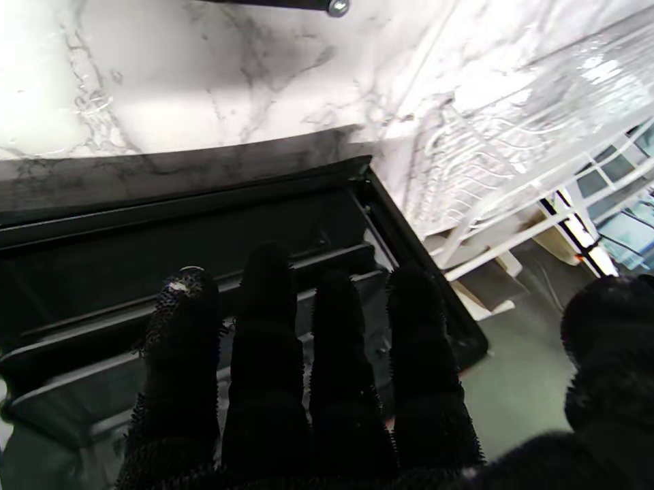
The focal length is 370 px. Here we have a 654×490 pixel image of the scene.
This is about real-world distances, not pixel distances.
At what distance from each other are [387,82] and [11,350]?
0.886 feet

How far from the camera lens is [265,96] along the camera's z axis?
228 mm

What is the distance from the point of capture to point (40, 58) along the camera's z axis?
158 millimetres

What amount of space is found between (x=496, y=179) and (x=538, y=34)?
29.3cm

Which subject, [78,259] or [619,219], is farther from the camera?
[619,219]

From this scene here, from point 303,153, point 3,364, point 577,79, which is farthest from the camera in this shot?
point 577,79

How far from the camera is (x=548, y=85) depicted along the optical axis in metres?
0.383

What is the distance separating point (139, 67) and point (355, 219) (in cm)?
16.9

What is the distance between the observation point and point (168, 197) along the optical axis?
0.735 ft

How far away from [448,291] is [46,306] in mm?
238

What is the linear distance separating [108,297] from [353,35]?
205mm

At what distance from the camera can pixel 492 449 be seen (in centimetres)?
69.3

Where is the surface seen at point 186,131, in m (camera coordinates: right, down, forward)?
(-0.082, -0.067, 0.223)

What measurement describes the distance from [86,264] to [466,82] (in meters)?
0.309

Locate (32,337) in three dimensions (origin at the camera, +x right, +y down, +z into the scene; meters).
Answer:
(-0.148, 0.047, 0.193)

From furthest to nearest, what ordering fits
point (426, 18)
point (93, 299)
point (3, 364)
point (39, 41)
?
point (426, 18), point (93, 299), point (3, 364), point (39, 41)

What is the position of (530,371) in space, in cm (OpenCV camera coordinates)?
(46.4, 28.8, 82.1)

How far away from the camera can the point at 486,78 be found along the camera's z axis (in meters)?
0.320

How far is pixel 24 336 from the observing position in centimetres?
19.1

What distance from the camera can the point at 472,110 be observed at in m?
0.354

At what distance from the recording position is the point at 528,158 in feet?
1.805

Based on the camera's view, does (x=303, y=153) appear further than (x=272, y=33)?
Yes

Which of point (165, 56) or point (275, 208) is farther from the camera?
point (275, 208)
